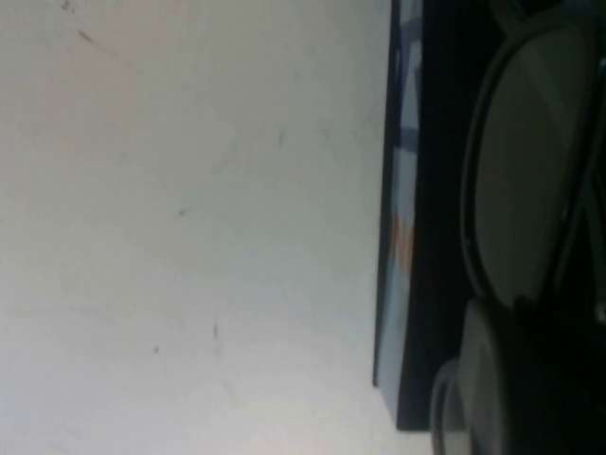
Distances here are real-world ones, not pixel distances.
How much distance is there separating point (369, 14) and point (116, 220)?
0.120m

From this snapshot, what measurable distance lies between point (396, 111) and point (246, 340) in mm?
104

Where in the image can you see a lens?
[530,180]

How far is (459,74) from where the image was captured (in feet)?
0.610

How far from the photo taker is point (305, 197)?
0.218m

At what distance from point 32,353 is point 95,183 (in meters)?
0.068

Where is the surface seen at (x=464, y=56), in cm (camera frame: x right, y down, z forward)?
(5.4, -6.0, 18.5)

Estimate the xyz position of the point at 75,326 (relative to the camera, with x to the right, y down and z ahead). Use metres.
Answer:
(-0.083, 0.031, 0.215)

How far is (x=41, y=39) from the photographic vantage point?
0.201m

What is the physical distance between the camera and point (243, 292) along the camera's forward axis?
8.68 inches

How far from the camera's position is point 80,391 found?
0.714 feet

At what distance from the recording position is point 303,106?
0.701 feet

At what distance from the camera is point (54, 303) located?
213mm

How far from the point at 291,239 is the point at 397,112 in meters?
0.061

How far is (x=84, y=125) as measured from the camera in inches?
8.12
